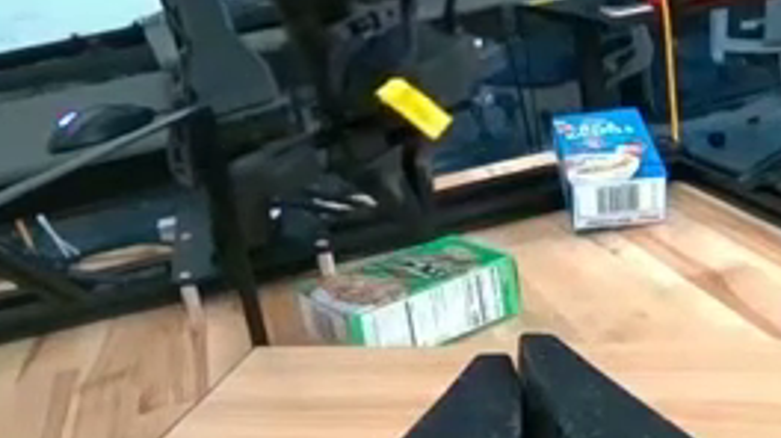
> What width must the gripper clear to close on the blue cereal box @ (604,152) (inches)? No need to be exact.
3 in
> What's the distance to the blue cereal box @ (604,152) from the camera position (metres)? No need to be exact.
0.73 m
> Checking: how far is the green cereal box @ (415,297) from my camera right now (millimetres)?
568 mm
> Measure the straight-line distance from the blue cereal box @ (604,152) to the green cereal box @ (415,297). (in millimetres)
238 mm
